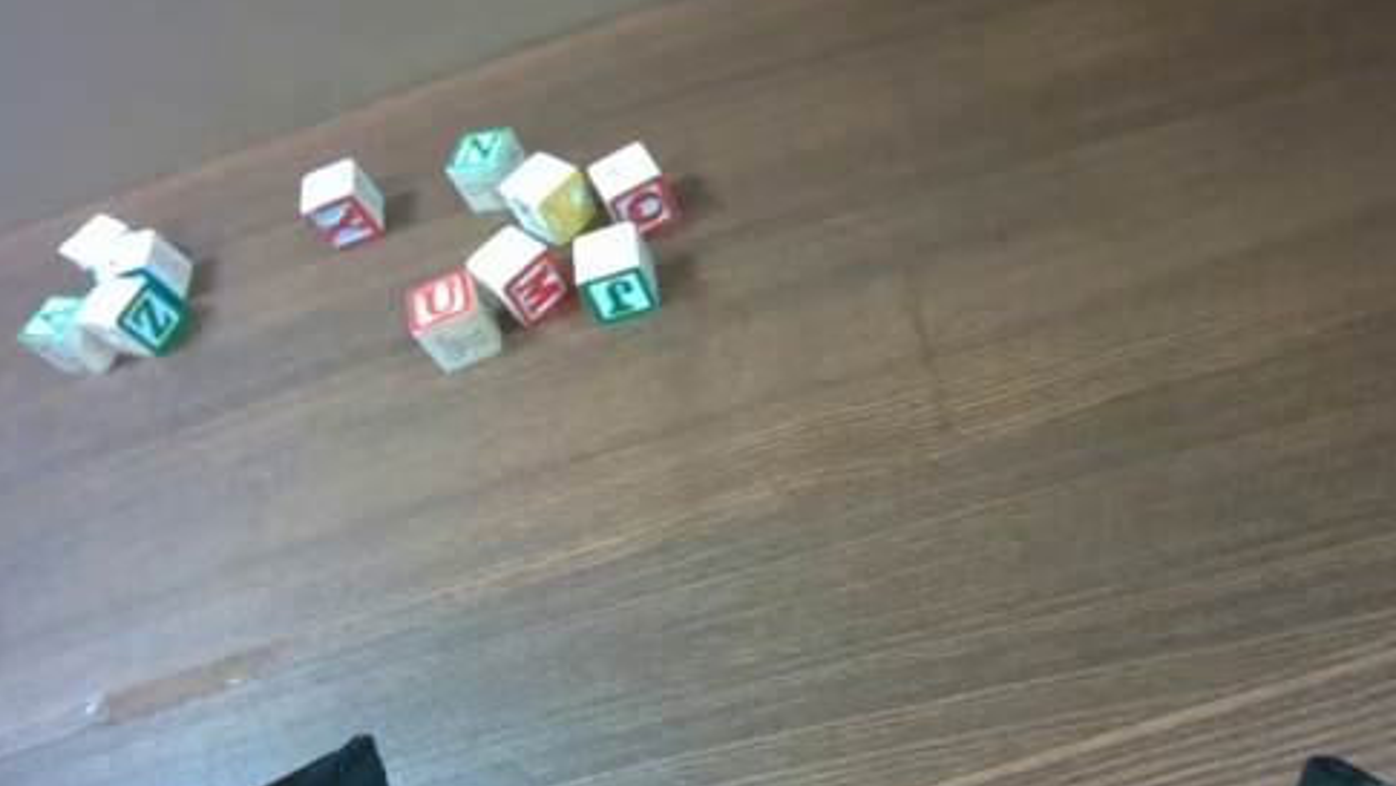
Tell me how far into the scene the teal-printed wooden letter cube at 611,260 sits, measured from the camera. 41.9 centimeters.
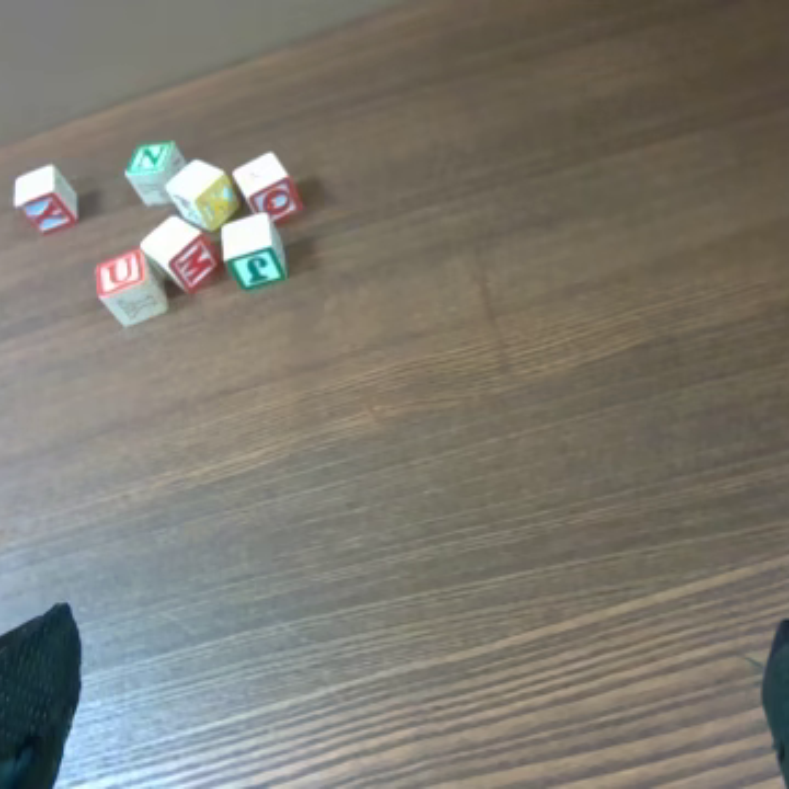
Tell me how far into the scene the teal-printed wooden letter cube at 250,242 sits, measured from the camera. 41.9 centimeters.
